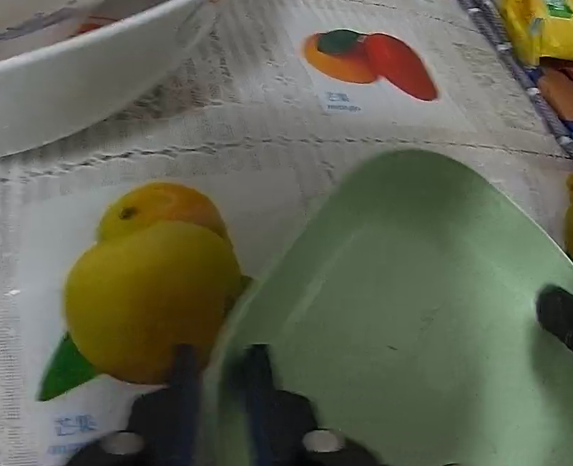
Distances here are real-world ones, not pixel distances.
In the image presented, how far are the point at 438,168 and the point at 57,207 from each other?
131 millimetres

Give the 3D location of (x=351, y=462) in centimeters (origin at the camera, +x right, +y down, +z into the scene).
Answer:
(1.3, 4.1, 7.2)

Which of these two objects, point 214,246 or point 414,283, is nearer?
point 214,246

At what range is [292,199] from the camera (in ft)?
0.524

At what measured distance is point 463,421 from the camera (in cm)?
14.7

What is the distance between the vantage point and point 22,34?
0.325ft

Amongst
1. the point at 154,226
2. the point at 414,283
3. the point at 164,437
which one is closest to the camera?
the point at 164,437

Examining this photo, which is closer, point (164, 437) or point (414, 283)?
point (164, 437)

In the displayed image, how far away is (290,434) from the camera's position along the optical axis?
0.081 metres

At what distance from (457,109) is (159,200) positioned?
0.576 feet

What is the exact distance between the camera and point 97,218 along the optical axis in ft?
0.430

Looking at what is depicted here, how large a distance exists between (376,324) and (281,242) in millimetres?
43

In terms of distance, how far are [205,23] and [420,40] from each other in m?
0.182

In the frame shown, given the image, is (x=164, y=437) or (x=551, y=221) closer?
(x=164, y=437)

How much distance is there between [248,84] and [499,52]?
22.1 centimetres

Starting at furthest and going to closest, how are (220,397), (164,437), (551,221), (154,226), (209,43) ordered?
(551,221) → (209,43) → (154,226) → (220,397) → (164,437)

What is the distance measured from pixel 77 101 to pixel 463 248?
14.4cm

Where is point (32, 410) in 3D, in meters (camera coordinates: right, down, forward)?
(-0.069, 0.050, 0.100)

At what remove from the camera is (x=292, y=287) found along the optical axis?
132mm

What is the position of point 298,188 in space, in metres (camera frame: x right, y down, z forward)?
(0.005, -0.016, 0.163)

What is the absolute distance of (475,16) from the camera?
0.299 m

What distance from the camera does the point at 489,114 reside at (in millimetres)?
239

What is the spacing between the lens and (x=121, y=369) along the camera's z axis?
0.114 metres
